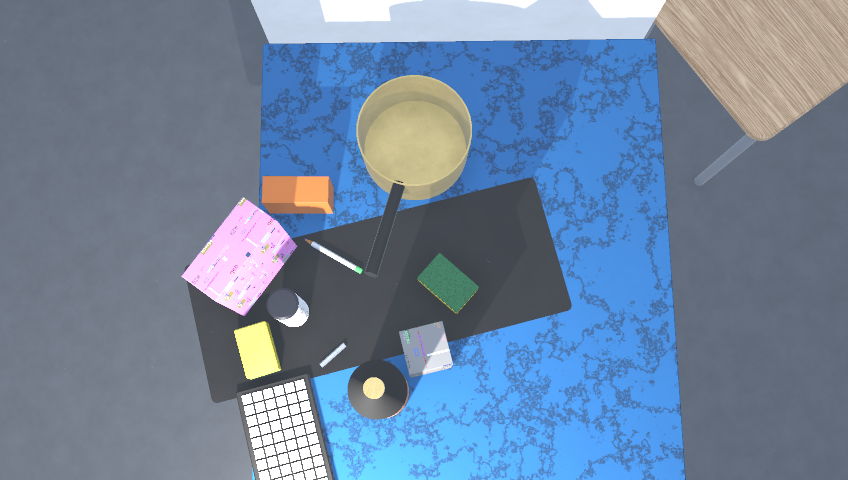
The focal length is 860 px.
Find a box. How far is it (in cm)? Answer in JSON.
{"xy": [241, 258], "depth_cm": 134.1}
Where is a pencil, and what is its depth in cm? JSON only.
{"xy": [334, 256], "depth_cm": 155.2}
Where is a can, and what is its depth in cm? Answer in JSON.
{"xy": [287, 307], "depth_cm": 140.9}
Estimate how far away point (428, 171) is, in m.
1.587
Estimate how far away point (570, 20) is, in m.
1.683
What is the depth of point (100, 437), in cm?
233.7
